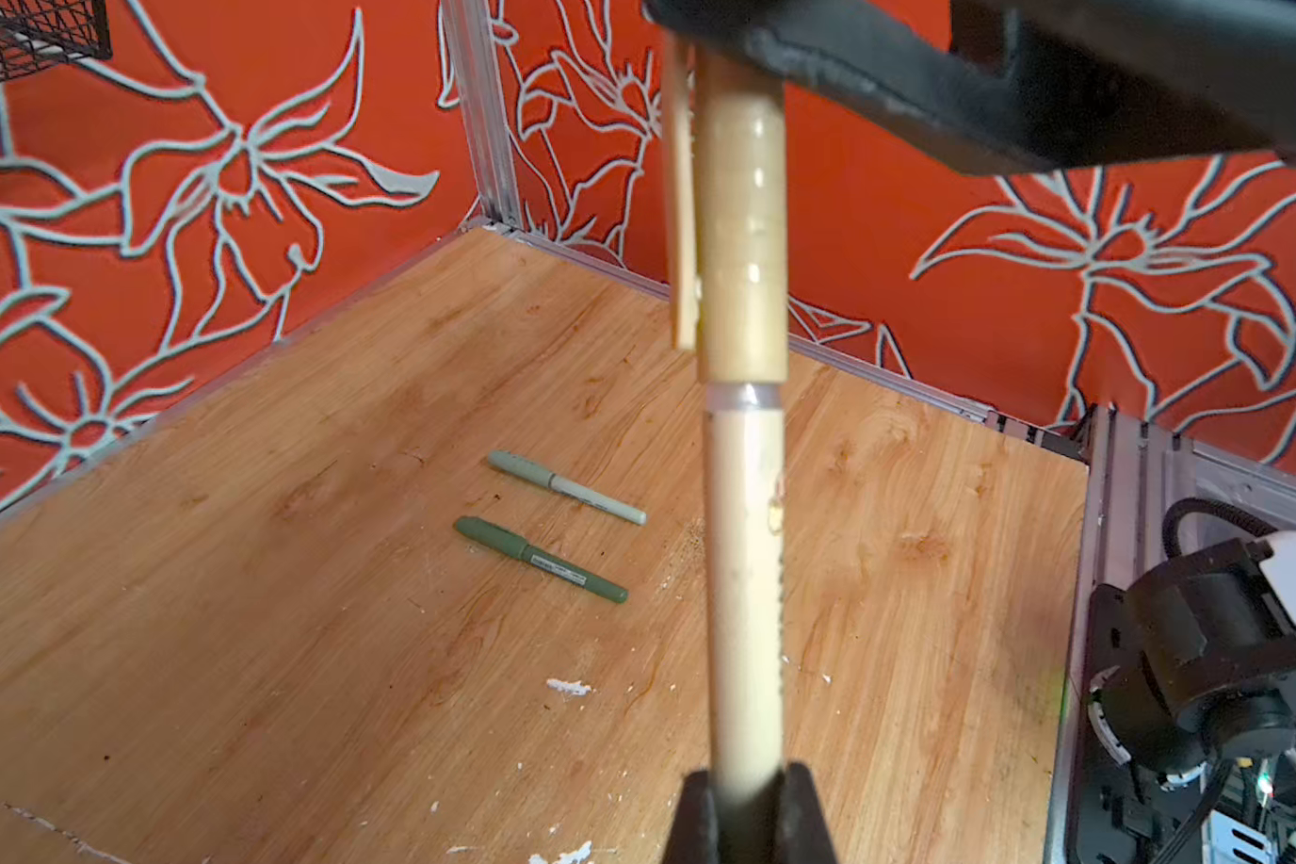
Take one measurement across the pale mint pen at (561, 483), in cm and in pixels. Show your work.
Physical size ≈ 14.2 cm
Edge pixels: (490, 454), (646, 519)
Size in the image = √((646 - 490)² + (519 - 454)²) = 169 px
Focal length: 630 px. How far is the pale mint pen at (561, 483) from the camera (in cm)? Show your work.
Distance from the camera = focal length × physical size / size in the image = 630 × 14.2 / 169 = 52.9 cm
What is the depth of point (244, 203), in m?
0.558
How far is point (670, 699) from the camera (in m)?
0.407
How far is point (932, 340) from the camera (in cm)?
67.7
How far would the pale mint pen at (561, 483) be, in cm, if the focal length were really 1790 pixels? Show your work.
Distance from the camera = focal length × physical size / size in the image = 1790 × 14.2 / 169 = 150.4 cm
